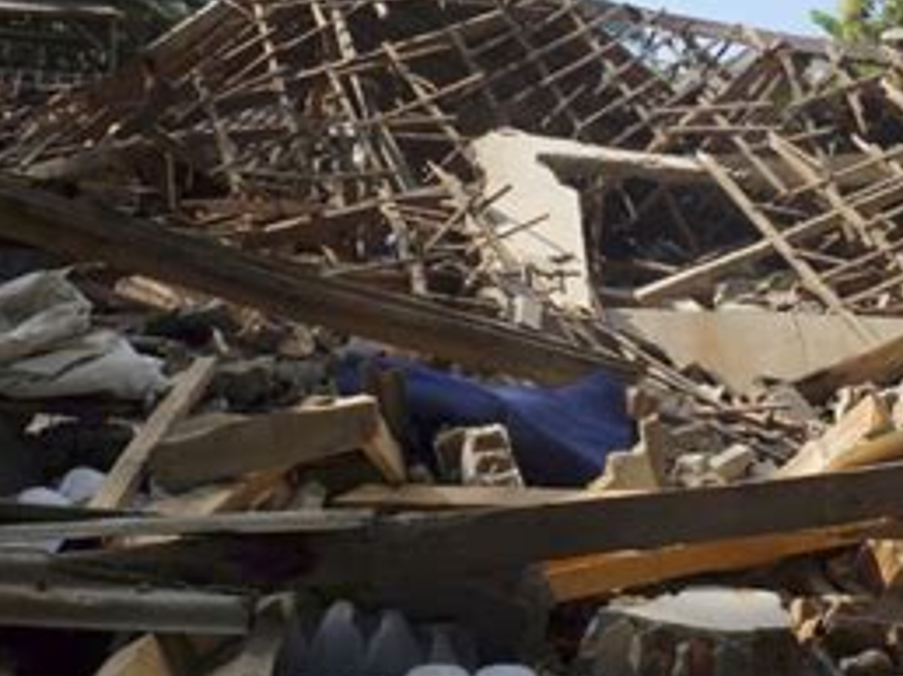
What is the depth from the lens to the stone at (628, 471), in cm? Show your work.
Edge pixels: (588, 487), (661, 486)
Actual size parallel to the image plane ~ 23.4 cm
Size in pixels = sqrt((661 - 588)**2 + (487 - 486)**2) = 73 px
Focal length ~ 1430 px
Depth = focal length * actual size / size in pixels = 1430 * 23.4 / 73 = 458.4 cm
